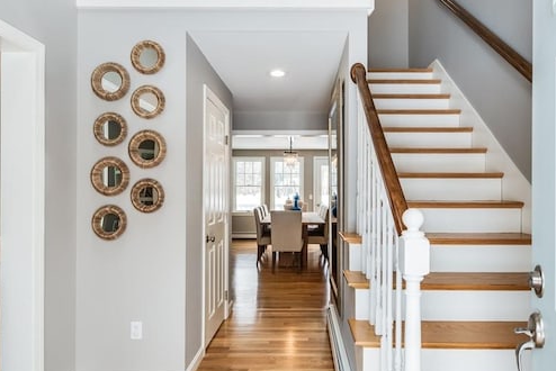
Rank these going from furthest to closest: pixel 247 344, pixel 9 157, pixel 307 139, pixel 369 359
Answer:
pixel 307 139
pixel 247 344
pixel 9 157
pixel 369 359

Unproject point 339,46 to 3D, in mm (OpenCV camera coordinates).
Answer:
(439, -989, 2918)

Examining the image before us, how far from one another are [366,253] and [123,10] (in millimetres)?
2128

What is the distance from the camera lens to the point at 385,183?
5.11 feet

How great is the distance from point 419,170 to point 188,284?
1744 mm

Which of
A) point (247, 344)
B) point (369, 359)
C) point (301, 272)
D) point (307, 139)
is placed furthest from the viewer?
point (307, 139)

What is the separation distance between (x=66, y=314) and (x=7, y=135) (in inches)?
43.8

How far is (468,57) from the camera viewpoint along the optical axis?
10.3ft

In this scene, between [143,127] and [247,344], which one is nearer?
[143,127]

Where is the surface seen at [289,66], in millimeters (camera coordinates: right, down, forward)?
(104, -999, 3474)

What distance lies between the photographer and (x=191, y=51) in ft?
9.37

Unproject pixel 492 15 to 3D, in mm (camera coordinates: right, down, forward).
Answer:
(1519, -1207, 2842)

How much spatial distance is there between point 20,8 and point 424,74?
10.5ft

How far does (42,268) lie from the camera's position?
7.68ft

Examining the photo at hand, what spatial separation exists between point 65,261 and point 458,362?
88.4 inches

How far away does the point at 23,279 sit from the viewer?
2.29 m

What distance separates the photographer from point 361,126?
7.54 feet

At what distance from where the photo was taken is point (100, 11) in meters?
2.69

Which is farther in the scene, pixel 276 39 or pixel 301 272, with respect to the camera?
pixel 301 272

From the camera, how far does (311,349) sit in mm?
3275

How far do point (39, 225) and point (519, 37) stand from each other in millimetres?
3024

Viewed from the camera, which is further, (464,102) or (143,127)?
(464,102)

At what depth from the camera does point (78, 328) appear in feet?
8.86
